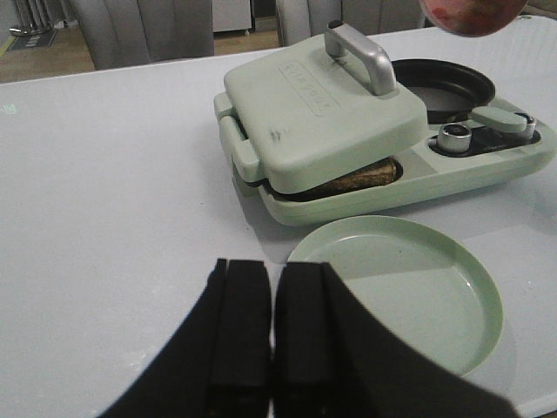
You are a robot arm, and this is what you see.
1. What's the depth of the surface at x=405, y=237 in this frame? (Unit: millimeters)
~436 mm.
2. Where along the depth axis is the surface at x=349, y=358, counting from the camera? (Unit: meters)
~0.071 m.
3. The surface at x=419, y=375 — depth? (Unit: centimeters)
~6.6 cm.
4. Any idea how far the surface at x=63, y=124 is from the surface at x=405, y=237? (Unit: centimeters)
~54.8 cm.
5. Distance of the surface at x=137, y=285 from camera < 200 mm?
No.
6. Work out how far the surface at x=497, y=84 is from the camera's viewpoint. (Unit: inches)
~29.1 in.
